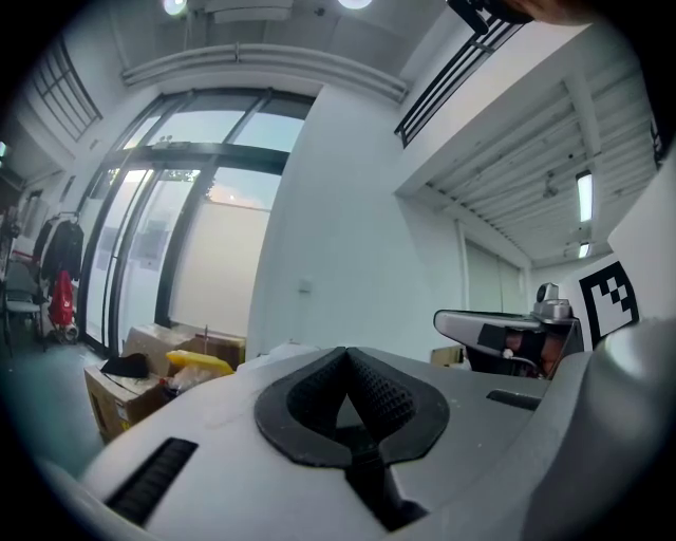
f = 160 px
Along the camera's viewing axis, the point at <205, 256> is 48.6in out.
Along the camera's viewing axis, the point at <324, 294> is 47.4in out.
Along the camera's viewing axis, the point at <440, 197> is 70.3in out.
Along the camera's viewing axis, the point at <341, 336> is 46.6in out.
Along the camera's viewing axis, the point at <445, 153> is 41.5in out.
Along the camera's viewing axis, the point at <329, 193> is 54.0in out.
